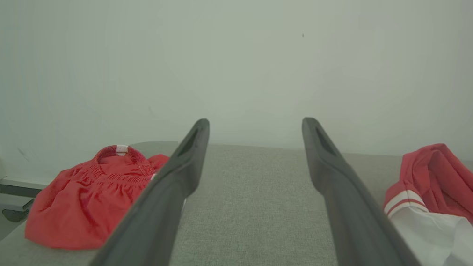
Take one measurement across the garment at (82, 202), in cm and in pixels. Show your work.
Physical size ≈ 17.9 cm
Opposite edges: (49, 246), (126, 146)
Size in the image = √((126 − 49)² + (246 − 146)²) = 126 px
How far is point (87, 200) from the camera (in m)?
0.283
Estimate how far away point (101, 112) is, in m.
0.640
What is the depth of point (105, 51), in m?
0.590
